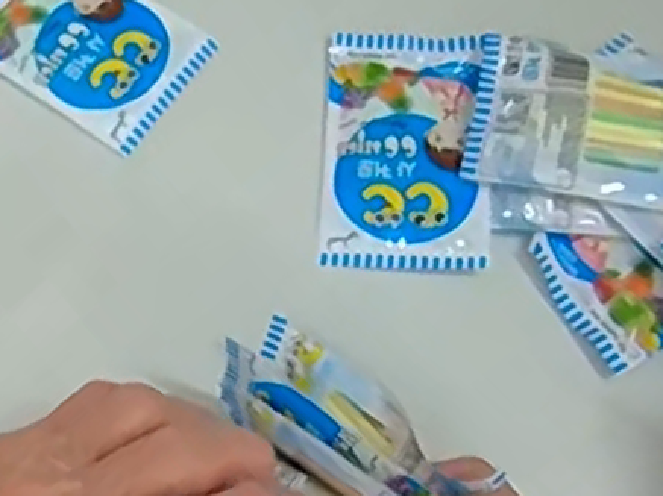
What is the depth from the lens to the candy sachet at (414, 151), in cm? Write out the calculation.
Opposite edges: (405, 34), (405, 271)
True size parallel to the image plane ≈ 9.6 cm
Size in pixels = 271 − 34 = 237 px
Focal length ≈ 980 px
Depth = focal length × true size / size in pixels = 980 × 9.6 / 237 = 39.7 cm
